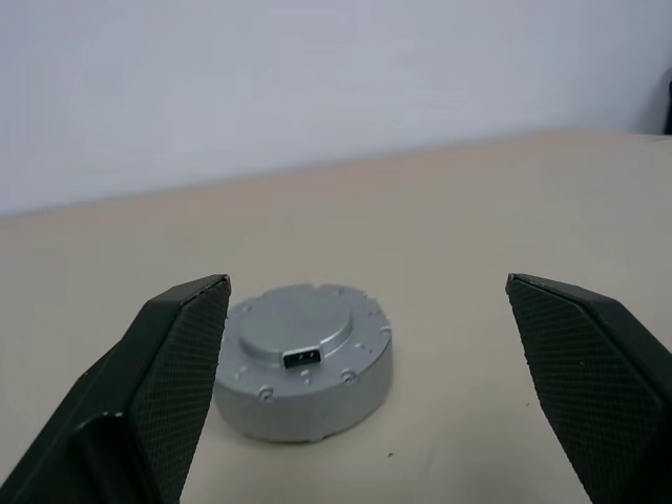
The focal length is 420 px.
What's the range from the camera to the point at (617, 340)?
6.5 cm
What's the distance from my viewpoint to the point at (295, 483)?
15.1 cm
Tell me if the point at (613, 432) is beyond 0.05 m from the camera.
yes
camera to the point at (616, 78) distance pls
83.8 cm
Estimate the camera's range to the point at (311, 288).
20.8 cm
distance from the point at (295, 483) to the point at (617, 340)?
12.6 cm
